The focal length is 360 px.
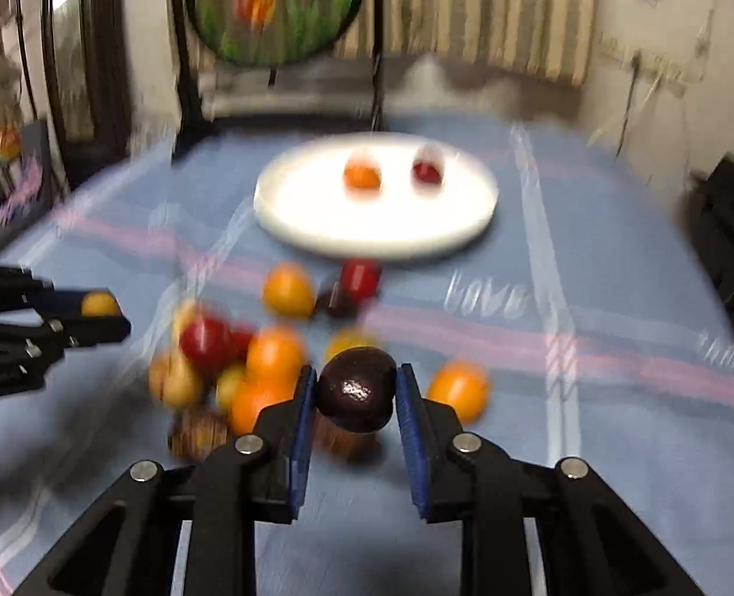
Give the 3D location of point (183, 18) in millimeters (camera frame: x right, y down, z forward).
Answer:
(-305, -464, 402)

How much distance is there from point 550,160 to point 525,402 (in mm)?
407

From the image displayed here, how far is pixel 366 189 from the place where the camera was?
383 mm

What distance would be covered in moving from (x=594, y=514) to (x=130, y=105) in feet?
6.146

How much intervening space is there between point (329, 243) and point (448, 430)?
215 mm

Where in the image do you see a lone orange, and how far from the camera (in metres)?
(458,389), 0.194 metres

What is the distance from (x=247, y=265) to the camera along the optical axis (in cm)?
31.5

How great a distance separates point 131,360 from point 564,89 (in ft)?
3.973

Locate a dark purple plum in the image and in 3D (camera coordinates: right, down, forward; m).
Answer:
(356, 389), at (-0.003, 0.031, 0.119)

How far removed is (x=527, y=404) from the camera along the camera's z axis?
8.23 inches

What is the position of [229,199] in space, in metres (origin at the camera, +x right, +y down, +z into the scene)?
(-0.167, -0.120, 0.403)

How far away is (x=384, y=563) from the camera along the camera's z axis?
5.72 inches

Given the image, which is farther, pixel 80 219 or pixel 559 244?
pixel 80 219

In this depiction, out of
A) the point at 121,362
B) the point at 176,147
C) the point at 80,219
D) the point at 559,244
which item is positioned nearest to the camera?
the point at 121,362

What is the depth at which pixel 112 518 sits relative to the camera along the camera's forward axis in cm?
4.9

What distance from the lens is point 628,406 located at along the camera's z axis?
0.620 feet

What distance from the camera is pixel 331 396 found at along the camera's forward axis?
121mm

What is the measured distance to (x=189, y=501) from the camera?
63 millimetres

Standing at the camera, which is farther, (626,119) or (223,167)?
(626,119)
